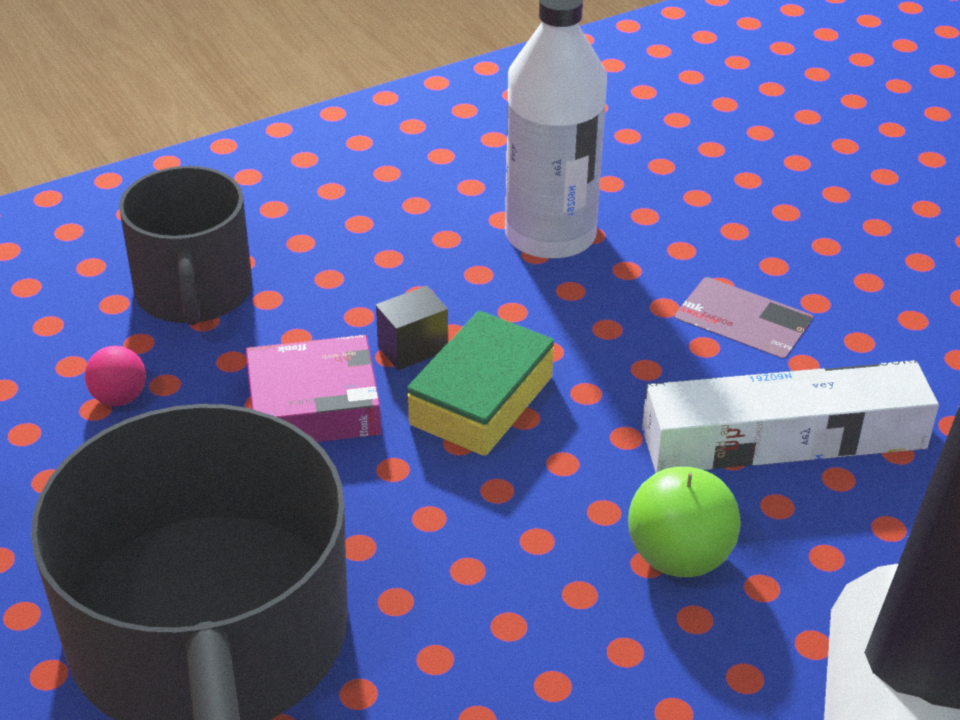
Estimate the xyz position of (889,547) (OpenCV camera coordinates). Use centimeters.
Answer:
(25.2, 11.6, 100.5)

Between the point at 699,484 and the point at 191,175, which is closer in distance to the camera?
the point at 699,484

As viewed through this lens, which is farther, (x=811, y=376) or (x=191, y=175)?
(x=191, y=175)

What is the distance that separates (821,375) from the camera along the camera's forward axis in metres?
1.06

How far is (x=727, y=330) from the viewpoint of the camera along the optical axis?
1.16m

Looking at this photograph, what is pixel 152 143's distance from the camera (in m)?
2.98

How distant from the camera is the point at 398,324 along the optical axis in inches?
43.32

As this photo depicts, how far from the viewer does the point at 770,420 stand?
103.1cm

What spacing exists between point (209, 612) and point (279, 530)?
0.242ft

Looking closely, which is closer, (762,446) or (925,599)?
(925,599)

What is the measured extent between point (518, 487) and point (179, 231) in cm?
34.5

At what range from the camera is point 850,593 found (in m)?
0.78

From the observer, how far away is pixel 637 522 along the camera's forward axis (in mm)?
963

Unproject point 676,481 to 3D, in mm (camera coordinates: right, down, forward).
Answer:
(116, 72, 961)

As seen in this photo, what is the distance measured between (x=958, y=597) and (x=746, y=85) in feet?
2.64

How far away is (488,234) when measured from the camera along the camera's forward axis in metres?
1.24

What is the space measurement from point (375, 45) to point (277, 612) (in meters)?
2.51

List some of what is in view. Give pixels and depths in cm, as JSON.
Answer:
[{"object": "box", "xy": [317, 386], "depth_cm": 107.0}, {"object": "bottle", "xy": [555, 137], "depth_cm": 114.6}]
